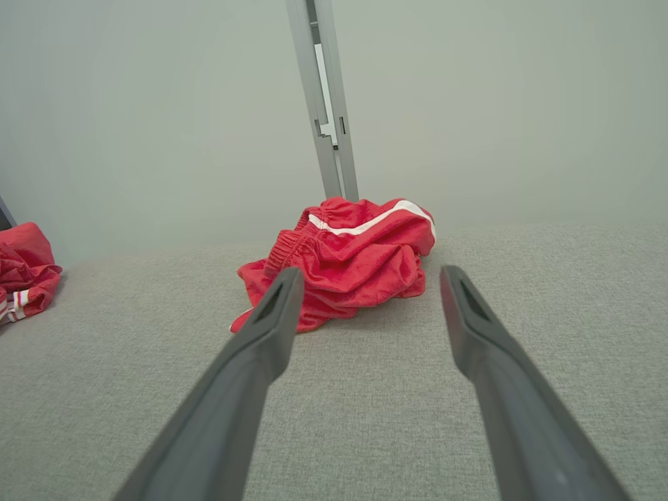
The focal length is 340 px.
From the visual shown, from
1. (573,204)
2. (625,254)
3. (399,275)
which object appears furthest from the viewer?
(573,204)

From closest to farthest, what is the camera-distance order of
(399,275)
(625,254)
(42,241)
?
1. (399,275)
2. (625,254)
3. (42,241)

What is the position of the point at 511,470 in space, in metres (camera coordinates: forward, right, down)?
(0.059, 0.032, 0.039)

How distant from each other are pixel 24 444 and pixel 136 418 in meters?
0.095

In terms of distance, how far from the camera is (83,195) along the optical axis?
96.6cm

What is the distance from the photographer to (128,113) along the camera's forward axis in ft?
2.707

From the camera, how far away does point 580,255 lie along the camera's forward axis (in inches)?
14.12

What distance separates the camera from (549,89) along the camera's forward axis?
1.982 ft

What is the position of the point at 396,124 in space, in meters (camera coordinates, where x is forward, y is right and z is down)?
(0.699, 0.129, -0.258)

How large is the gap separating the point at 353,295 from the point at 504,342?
0.711 ft

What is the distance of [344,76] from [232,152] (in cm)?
30.9

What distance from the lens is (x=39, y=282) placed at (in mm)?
506

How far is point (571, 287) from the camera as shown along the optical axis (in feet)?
1.019

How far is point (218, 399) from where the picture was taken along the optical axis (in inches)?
2.58

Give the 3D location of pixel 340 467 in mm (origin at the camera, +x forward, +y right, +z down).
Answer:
(212, 4, 135)

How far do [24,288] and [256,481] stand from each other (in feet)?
1.537

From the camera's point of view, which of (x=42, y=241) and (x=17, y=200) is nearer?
(x=42, y=241)

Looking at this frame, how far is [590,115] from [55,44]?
45.02 inches

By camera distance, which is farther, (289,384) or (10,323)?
(10,323)

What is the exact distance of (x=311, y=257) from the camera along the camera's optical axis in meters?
0.295

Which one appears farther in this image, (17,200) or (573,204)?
(17,200)

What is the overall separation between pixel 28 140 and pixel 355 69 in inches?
34.47

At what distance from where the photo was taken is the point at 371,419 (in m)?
0.234
